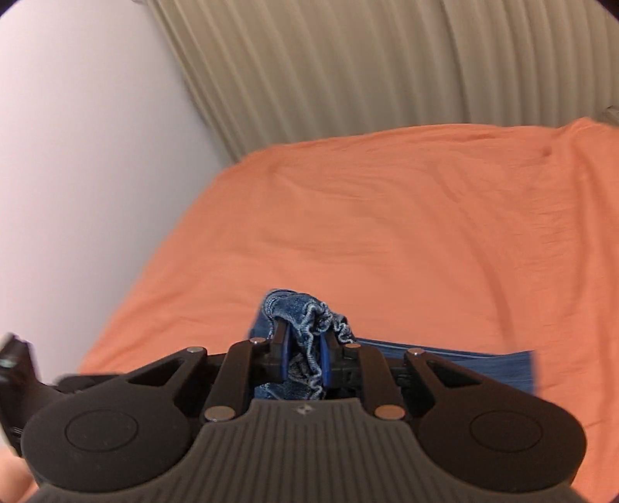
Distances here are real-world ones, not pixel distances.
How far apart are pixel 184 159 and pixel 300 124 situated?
1.955ft

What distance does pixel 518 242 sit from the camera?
15.49 inches

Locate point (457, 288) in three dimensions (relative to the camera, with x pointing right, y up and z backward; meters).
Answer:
(0.230, -0.039, -0.393)

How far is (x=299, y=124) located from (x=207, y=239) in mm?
839

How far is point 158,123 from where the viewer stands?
113.1 cm

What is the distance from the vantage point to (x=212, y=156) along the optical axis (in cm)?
144.0

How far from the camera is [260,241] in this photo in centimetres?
63.1

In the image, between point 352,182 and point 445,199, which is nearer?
point 445,199

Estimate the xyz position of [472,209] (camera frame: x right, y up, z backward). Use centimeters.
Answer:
(31.7, 10.2, -47.5)

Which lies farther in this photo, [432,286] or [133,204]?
[133,204]

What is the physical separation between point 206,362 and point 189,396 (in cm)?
1.8

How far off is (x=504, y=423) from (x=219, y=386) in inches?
2.79

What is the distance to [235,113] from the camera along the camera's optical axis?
1.29 m

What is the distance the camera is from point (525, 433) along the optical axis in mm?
40

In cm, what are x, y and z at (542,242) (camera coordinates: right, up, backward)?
(40.5, 3.5, -37.0)

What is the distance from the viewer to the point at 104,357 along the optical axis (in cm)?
54.5

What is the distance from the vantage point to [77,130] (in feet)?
2.57

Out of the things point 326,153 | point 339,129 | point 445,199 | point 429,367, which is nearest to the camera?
point 429,367

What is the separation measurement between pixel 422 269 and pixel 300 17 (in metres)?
1.14

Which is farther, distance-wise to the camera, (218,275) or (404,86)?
(404,86)

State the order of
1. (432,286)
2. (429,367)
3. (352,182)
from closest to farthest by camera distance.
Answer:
(429,367)
(432,286)
(352,182)

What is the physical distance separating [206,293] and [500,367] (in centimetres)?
54.5

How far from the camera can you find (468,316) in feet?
1.18
